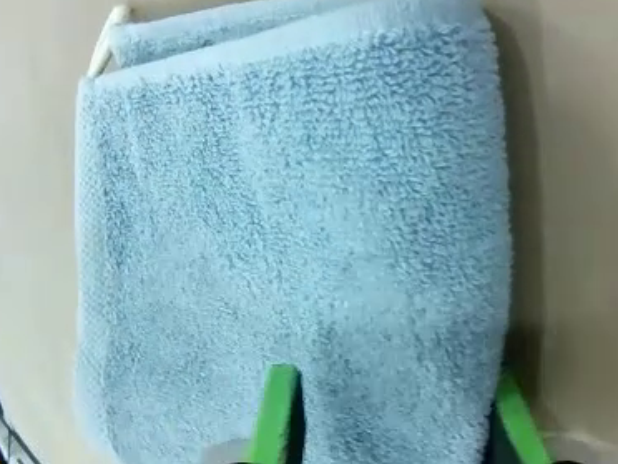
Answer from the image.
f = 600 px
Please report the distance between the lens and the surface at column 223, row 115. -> Maybe 161 mm.
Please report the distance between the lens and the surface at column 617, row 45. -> Maybe 104 mm.
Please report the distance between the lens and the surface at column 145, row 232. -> Maybe 204 mm.
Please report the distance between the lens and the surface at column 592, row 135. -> Maybe 113 mm.
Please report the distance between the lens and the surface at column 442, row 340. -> Maybe 131 mm.
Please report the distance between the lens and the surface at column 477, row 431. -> Maybe 131 mm.
